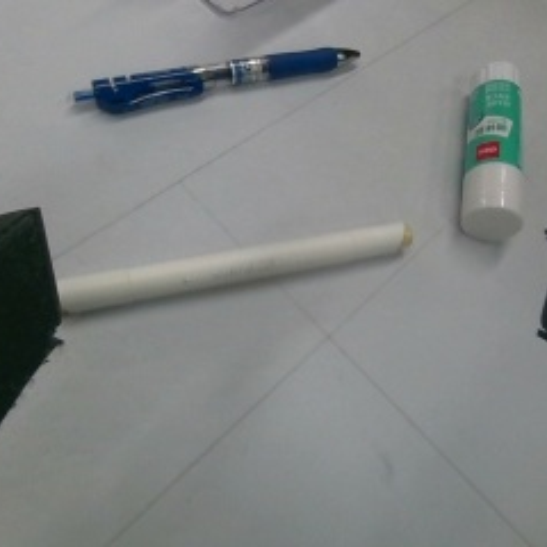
Query: How much is the width of the glue stick located at 493,183?
Result: 2.3 centimeters
Query: Farther one, the blue pen or the white stick located at 115,288?
Result: The blue pen
Query: Calculate the distance from the blue pen located at 124,94 to the glue stick located at 493,183.
Result: 16.8 centimeters
